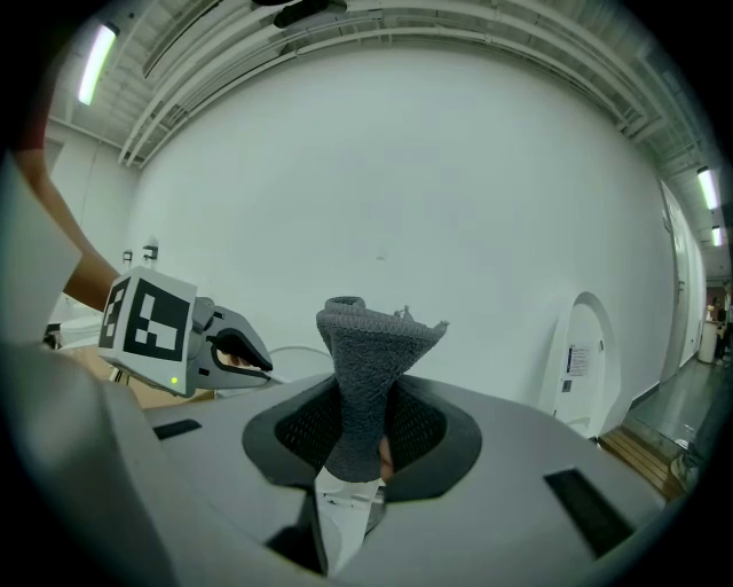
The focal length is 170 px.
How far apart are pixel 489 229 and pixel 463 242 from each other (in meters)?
0.106

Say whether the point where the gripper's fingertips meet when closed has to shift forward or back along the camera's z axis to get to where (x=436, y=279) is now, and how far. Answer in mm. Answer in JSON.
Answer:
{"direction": "forward", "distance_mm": 390}

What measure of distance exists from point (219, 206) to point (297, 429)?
1.052m

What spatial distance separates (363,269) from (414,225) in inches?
8.31

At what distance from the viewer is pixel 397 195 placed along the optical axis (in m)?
0.517

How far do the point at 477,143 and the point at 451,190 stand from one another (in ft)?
0.870

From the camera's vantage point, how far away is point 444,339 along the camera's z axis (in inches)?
19.35

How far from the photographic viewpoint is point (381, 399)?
9.0cm

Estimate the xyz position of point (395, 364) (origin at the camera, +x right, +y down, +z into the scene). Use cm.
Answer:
(1.4, 3.8, 8.4)

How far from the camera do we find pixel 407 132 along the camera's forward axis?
510 millimetres

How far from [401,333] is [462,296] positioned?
0.485 meters

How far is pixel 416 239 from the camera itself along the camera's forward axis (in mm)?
508

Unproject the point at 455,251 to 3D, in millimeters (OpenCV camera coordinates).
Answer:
(267, -119, 488)

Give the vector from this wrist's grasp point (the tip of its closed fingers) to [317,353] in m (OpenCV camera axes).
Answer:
(-0.092, 0.072, 0.216)

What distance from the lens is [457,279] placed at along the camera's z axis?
0.487 m

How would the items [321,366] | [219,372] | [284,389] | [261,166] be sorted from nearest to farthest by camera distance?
[284,389] < [219,372] < [321,366] < [261,166]

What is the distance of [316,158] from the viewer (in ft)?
1.865

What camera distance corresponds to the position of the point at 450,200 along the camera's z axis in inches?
19.24

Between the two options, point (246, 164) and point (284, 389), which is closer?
point (284, 389)

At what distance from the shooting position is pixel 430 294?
19.69 inches

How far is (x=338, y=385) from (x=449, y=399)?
0.196 ft

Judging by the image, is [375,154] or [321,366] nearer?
[321,366]

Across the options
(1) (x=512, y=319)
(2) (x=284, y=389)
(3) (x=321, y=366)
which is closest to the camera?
(2) (x=284, y=389)

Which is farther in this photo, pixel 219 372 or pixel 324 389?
pixel 219 372

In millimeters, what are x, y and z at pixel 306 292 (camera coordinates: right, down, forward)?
(-207, 8, 563)

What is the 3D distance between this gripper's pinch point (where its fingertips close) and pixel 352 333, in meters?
0.042

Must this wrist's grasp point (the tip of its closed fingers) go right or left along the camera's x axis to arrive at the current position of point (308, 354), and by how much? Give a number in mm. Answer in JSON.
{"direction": "left", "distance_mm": 112}
